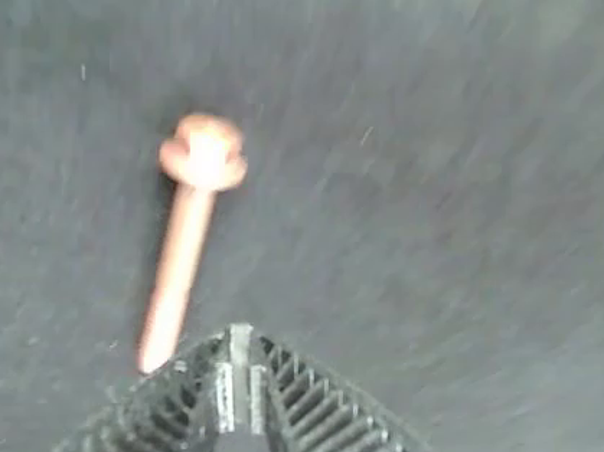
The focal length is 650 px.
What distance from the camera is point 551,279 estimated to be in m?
0.175

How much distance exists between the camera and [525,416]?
193 mm

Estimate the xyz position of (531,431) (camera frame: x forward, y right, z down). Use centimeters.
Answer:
(19.5, 6.9, 6.2)

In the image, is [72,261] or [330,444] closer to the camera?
[330,444]

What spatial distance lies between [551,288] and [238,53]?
0.102m

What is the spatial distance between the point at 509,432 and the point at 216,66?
0.135 m

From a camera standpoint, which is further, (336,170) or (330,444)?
(336,170)

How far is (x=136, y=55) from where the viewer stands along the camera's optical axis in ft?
0.498

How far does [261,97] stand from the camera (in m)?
0.156

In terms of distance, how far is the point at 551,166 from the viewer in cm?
16.3

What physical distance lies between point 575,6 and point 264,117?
0.075 meters

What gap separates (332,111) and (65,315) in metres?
0.090

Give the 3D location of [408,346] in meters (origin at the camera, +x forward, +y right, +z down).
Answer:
(0.181, 0.030, 0.033)

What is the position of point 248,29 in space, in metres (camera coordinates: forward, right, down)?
(0.150, -0.012, -0.044)

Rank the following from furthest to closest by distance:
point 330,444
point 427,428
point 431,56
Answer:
point 427,428, point 431,56, point 330,444

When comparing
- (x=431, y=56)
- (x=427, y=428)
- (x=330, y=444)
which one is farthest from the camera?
(x=427, y=428)

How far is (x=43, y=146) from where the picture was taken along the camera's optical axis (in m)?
0.159

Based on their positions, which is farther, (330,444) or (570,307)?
(570,307)

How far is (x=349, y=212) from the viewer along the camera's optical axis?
6.54 inches

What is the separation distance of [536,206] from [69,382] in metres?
0.136

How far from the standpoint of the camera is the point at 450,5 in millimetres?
149

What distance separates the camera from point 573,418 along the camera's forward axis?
0.638ft

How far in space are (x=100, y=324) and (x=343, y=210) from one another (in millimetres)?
74
